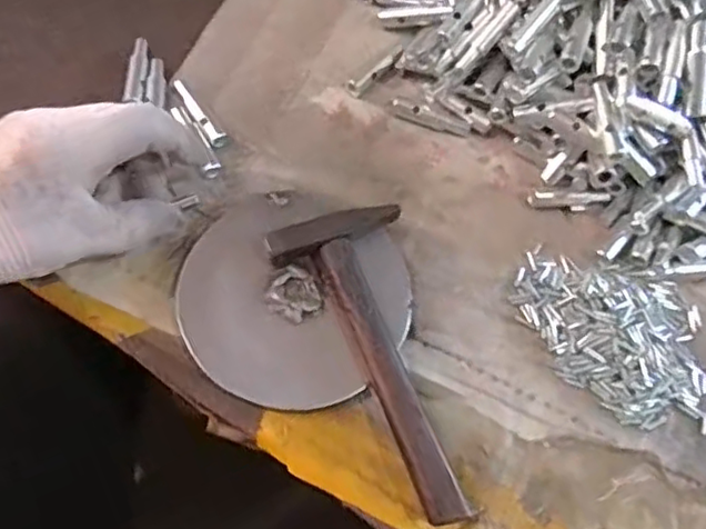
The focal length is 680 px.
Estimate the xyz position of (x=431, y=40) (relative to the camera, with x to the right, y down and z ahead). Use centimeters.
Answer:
(4.9, -14.1, 42.8)

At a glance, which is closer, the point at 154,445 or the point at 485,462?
the point at 485,462

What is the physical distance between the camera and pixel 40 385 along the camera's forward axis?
49.9cm

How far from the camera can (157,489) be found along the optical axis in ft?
1.786

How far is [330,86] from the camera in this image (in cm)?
43.7

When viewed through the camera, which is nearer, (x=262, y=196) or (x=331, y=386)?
(x=331, y=386)

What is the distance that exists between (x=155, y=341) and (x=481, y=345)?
181 millimetres

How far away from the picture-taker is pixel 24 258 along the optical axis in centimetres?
32.7

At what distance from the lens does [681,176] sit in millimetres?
386

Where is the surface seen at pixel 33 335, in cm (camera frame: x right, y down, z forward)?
(-23.0, 5.1, 48.2)

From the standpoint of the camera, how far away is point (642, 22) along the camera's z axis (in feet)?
1.296

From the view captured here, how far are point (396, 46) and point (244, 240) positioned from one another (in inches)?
6.83

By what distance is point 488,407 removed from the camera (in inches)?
14.50

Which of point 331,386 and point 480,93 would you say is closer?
point 331,386

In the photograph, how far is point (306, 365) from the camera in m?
0.361

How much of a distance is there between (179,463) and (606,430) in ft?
1.118

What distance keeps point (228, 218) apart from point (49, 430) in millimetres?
250

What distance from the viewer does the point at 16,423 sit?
1.635ft

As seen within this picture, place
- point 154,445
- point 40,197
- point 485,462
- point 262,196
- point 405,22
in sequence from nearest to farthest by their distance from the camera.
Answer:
point 40,197 < point 485,462 < point 262,196 < point 405,22 < point 154,445

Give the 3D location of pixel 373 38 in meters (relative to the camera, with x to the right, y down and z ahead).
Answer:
(0.014, -0.152, 0.458)

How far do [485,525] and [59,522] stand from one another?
1.158ft

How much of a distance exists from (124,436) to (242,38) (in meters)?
0.319

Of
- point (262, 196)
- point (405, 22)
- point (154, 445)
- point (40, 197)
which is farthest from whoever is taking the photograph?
point (154, 445)
